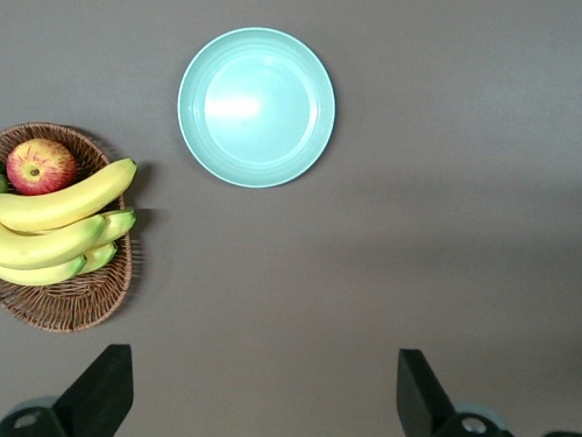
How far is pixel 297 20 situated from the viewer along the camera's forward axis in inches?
22.30

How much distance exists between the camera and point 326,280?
0.628m

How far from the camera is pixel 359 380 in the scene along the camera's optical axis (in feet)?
2.152

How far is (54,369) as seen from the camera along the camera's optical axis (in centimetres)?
66.1

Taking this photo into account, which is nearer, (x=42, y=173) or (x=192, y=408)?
(x=42, y=173)

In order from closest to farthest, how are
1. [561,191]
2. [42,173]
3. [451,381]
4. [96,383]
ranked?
[96,383] < [42,173] < [561,191] < [451,381]

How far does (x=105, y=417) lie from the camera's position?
5.15 inches

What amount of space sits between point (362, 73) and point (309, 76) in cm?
7.1

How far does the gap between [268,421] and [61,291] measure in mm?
348

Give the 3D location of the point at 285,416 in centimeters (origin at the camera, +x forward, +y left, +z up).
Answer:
(66.8, 0.8, -28.9)

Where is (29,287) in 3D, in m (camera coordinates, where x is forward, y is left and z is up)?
(0.617, 0.356, -0.093)

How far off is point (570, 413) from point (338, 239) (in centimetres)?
43.2

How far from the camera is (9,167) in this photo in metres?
0.535

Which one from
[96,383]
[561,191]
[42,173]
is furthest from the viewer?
[561,191]

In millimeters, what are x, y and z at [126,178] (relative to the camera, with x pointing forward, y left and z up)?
(551, 201, 49)

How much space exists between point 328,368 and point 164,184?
0.347m

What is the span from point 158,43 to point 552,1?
19.92 inches

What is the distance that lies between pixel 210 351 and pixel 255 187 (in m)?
0.249

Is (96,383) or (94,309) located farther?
(94,309)

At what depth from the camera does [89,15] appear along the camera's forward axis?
56.9cm

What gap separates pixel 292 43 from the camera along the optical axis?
551mm

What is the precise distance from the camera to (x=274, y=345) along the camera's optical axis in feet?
2.124

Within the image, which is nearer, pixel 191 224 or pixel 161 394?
pixel 191 224
